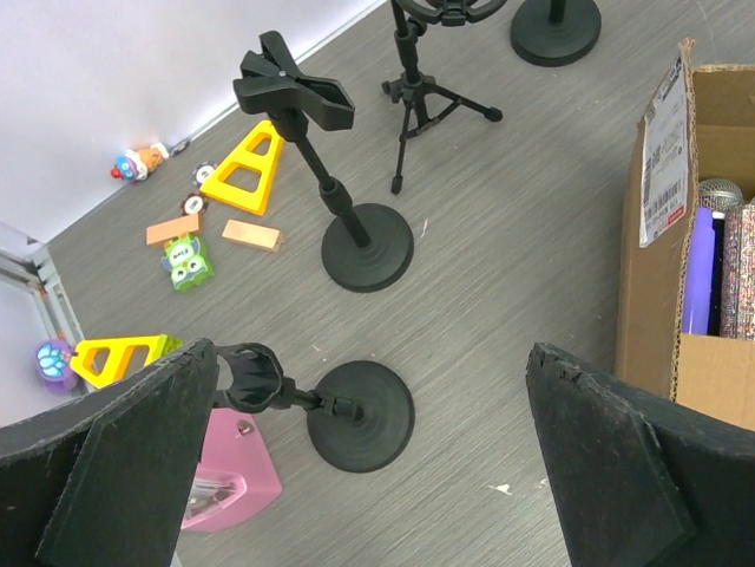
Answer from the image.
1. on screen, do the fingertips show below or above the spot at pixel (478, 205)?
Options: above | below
below
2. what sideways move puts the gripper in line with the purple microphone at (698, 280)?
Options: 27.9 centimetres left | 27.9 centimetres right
27.9 centimetres right
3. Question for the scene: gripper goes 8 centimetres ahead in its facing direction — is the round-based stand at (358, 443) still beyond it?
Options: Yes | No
Yes
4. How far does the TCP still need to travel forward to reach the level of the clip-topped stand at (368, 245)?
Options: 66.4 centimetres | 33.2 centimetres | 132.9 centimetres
33.2 centimetres
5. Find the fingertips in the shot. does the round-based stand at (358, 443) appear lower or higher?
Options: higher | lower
lower
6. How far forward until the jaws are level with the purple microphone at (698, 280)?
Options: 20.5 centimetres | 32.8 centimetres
20.5 centimetres
